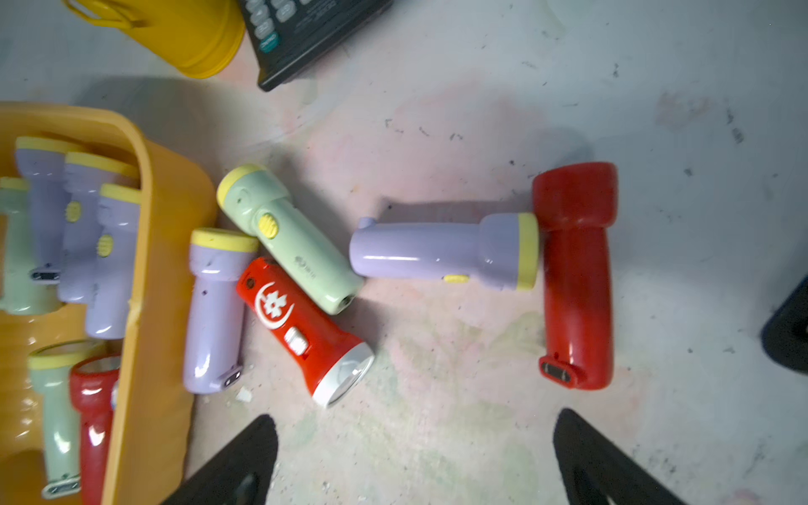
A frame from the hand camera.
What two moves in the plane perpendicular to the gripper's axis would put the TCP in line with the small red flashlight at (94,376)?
The gripper should go 25.4 cm left and 9.0 cm down.
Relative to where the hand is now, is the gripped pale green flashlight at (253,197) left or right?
I'm going with left.
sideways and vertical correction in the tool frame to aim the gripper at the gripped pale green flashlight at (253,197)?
Move 11.2 cm left and 3.5 cm up.
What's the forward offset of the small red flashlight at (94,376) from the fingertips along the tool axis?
10.1 cm in the pointing direction.
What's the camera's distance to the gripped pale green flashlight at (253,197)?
Looks like 20.4 cm.
